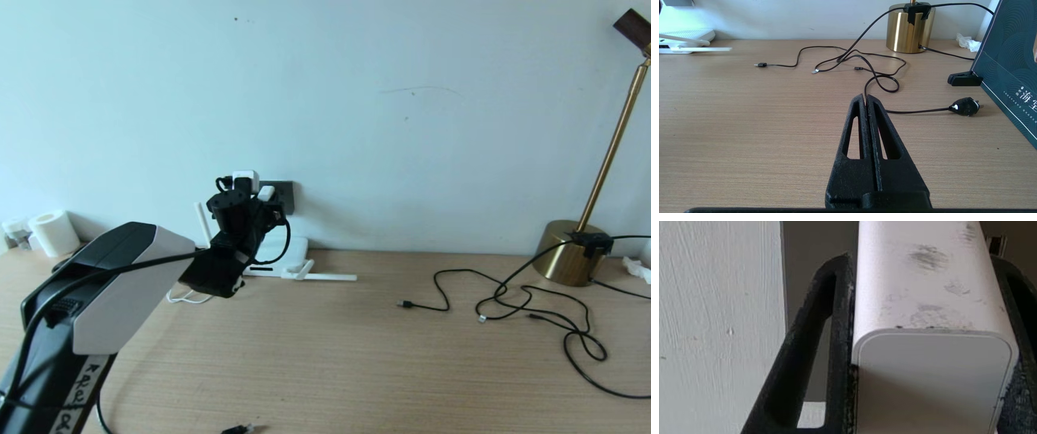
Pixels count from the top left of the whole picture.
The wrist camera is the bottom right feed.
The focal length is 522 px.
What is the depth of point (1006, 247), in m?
0.14
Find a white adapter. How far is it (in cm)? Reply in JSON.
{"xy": [928, 385], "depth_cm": 9.8}
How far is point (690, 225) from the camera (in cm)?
14.8
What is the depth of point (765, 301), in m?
0.16
